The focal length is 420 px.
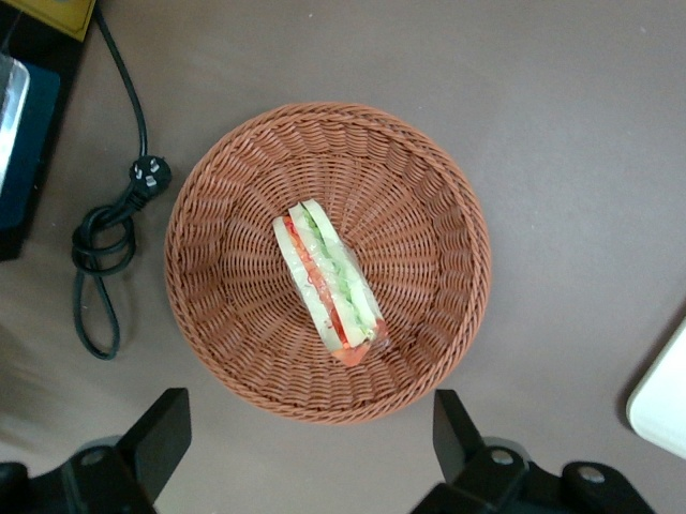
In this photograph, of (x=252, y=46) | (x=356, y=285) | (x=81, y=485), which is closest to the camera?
(x=81, y=485)

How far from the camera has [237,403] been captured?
0.457 meters

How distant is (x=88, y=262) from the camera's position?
0.426 metres

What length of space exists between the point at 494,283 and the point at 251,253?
9.66 inches

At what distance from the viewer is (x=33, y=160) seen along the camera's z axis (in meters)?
0.383

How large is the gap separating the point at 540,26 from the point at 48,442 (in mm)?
681

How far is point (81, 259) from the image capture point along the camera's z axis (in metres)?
0.421

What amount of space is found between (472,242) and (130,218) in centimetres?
33.6

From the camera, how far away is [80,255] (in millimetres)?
421

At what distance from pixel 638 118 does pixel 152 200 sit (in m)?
0.476

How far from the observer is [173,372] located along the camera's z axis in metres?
0.455

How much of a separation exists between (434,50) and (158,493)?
0.397m

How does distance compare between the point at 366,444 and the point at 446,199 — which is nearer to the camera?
the point at 446,199

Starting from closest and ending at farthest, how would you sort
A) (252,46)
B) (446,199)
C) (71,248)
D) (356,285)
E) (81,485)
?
(81,485) < (356,285) < (446,199) < (252,46) < (71,248)

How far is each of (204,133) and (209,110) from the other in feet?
0.073

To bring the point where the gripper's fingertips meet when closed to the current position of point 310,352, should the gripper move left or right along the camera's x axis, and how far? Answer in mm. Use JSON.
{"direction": "left", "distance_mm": 25}

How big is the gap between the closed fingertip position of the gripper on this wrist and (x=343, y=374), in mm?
270

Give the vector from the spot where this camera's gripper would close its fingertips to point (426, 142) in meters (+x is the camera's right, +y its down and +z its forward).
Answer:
(0.078, -0.151, 0.180)

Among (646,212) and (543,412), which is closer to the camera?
(646,212)

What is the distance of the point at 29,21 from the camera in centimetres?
32.6

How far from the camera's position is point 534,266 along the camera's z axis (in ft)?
1.355

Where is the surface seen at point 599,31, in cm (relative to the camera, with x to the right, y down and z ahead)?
(22.9, -20.9, 37.4)

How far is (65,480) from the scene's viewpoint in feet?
0.319

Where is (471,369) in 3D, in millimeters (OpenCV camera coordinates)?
(131, 113, 436)

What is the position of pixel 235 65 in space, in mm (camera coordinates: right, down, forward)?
(-106, -188, 395)

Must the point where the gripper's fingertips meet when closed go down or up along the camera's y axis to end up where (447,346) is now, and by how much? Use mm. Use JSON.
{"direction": "down", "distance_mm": 24}
